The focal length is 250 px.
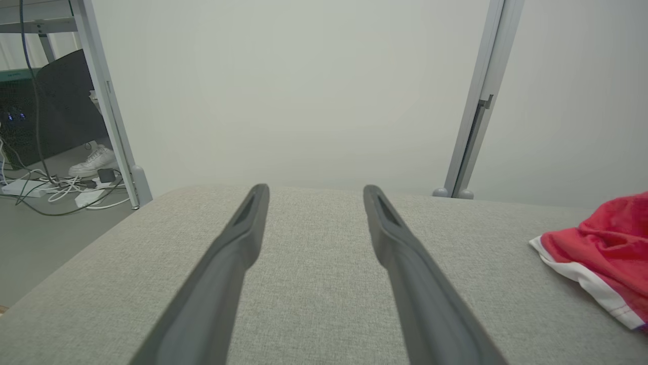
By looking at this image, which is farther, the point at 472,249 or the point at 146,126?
the point at 146,126

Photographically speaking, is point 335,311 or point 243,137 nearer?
point 335,311

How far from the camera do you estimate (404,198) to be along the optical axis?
0.435m

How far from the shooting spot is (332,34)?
0.595 metres

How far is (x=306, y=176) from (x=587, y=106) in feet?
2.459

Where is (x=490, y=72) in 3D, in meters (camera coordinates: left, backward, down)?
(-0.400, -0.586, -0.248)

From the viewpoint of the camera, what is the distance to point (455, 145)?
2.204 ft

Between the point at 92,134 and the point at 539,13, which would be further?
the point at 92,134

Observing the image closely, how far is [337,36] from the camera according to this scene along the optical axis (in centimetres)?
59.5

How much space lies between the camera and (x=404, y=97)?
0.634m

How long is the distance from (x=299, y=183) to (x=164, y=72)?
0.504 metres

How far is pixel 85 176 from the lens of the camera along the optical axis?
1.252 meters

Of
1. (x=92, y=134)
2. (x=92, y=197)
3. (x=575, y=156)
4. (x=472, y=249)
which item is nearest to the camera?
(x=472, y=249)

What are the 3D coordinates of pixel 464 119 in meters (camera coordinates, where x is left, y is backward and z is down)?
(-0.367, -0.640, -0.145)

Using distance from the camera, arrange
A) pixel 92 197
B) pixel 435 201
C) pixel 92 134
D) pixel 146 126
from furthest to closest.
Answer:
pixel 92 134 → pixel 92 197 → pixel 146 126 → pixel 435 201

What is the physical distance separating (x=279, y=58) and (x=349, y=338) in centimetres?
62.8

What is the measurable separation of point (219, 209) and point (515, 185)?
773 mm

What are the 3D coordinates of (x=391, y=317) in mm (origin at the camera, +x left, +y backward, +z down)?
(-61, -221, 127)

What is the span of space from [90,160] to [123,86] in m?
0.875

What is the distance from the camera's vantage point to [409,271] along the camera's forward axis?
0.068 metres

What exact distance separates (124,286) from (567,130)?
0.936m

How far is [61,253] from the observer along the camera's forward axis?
0.914 meters

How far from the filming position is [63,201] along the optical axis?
118.5cm
